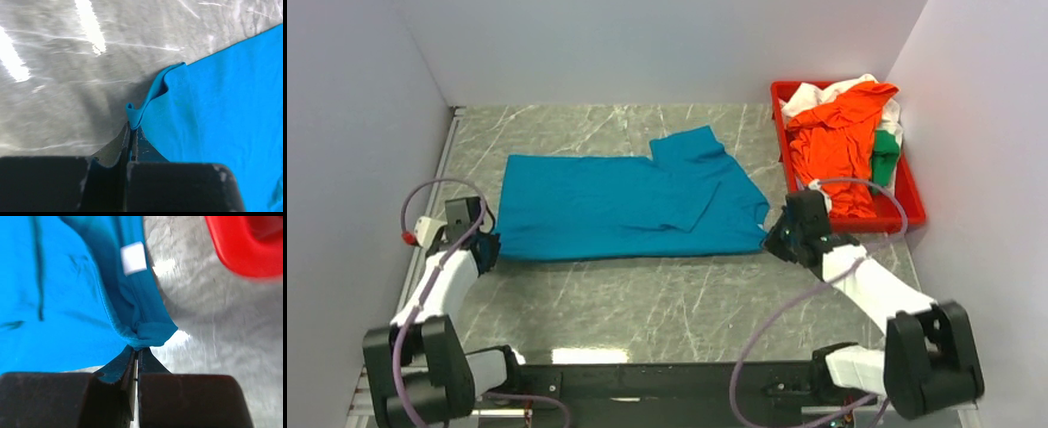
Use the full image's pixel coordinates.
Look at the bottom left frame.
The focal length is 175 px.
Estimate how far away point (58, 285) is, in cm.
21.2
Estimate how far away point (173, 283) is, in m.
0.164
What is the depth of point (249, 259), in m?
0.070
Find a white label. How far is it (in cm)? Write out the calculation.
Location: (133, 258)
Endpoints: (130, 244), (136, 272)
Apparent span = sqrt((136 - 130)^2 + (272 - 244)^2) = 29 px
True span: about 2.7 cm
Depth = focal length * true span / apparent span = 175 * 2.7 / 29 = 16.3 cm
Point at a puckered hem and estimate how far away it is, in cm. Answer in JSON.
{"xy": [150, 332], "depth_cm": 15.4}
